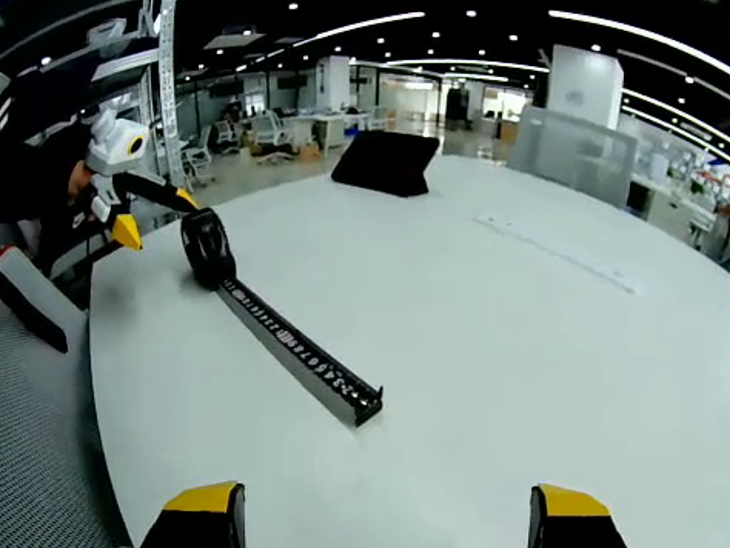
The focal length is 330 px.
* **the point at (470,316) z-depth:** 0.297 meters
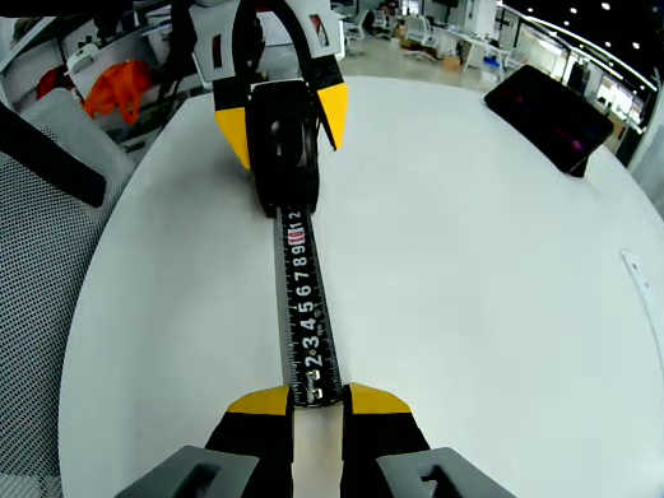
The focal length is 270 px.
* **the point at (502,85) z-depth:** 0.373 meters
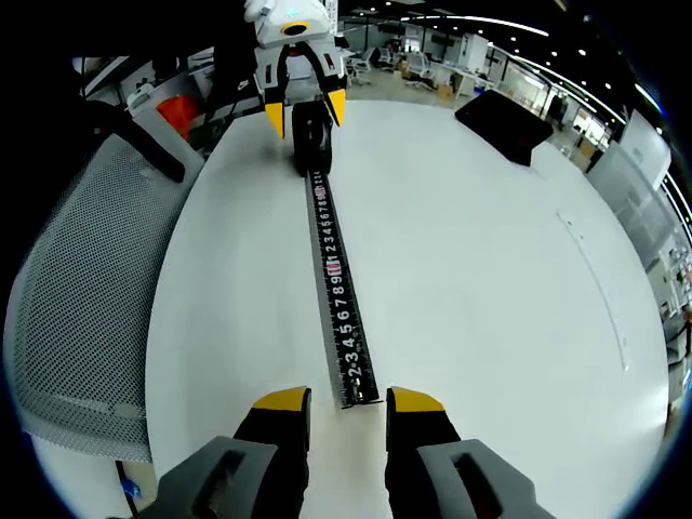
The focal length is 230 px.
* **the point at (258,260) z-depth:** 0.199 meters
